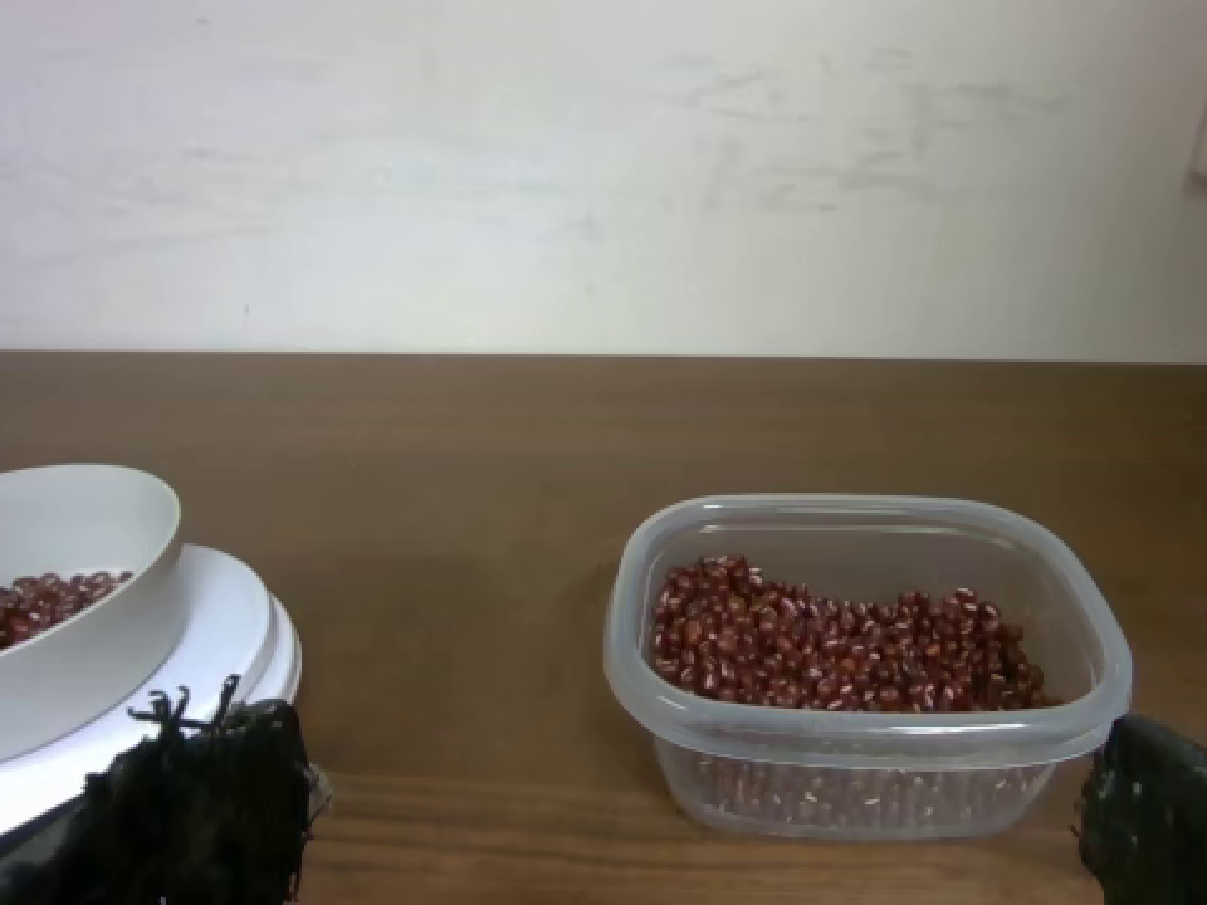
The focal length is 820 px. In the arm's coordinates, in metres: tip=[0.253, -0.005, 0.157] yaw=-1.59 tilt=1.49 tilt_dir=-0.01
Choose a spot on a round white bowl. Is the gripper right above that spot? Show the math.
Round white bowl: pixel (66, 519)
Going straight down, the gripper lands: below the image
Offset right in the image ≈ -0.252 m
Offset up in the image ≈ 0.192 m
Image right, in the arm's axes = (cos(yaw), sin(yaw)) = (cos(-1.59), sin(-1.59)) = (-0.019, -1.000)
Image up, in the arm's axes = (-sin(yaw), cos(yaw)) = (1.000, -0.019)
Move = offset right * image right + offset up * image up = -0.252 * (-0.019, -1.000) + 0.192 * (1.000, -0.019) = (0.197, 0.248) m
New position = tip + move = (0.253, -0.005) + (0.197, 0.248) = (0.450, 0.243) m
Distance to move = sqrt(0.197^2 + 0.248^2) = 0.317 m
Lined up (within 0.02 m)? 0.317 >= 0.02, so no
